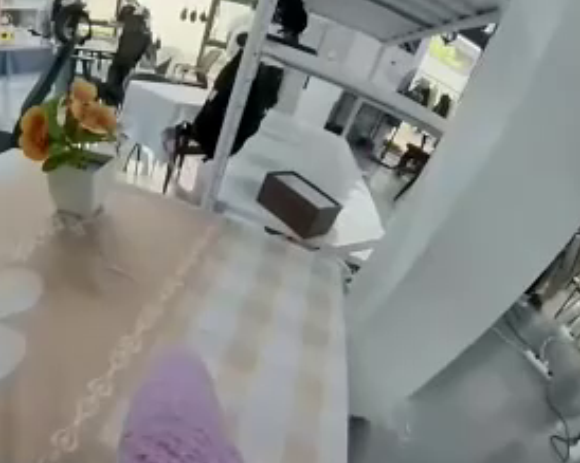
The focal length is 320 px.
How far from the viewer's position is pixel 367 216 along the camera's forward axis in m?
1.230

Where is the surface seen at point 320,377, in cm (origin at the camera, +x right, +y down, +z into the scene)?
(3.5, 13.7, 29.5)

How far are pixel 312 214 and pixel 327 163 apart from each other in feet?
2.800

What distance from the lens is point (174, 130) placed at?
185.7 centimetres

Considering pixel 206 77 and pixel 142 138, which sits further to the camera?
pixel 206 77

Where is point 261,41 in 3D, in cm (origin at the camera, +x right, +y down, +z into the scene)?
(-4.0, -40.7, 69.0)

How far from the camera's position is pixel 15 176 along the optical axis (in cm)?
37.8

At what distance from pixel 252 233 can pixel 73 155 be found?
26.5 cm

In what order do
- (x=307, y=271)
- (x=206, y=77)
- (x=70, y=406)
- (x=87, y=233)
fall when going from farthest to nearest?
(x=206, y=77) > (x=307, y=271) > (x=87, y=233) > (x=70, y=406)

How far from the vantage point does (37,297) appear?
8.85 inches

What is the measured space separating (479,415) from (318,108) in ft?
13.872

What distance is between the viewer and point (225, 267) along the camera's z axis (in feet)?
1.254

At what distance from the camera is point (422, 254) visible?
627 mm

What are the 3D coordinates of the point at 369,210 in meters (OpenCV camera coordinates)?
(0.301, -0.085, 1.307)

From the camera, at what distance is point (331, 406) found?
0.270 meters

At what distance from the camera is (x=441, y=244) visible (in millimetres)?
614

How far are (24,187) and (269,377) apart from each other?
0.418 meters

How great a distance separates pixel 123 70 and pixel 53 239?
112.98 inches

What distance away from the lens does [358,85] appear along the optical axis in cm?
77.5

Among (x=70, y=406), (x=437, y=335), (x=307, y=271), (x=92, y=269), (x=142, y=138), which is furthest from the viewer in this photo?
(x=142, y=138)

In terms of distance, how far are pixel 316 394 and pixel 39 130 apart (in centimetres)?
38.5

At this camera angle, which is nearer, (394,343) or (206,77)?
(394,343)

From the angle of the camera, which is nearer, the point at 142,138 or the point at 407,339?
the point at 407,339
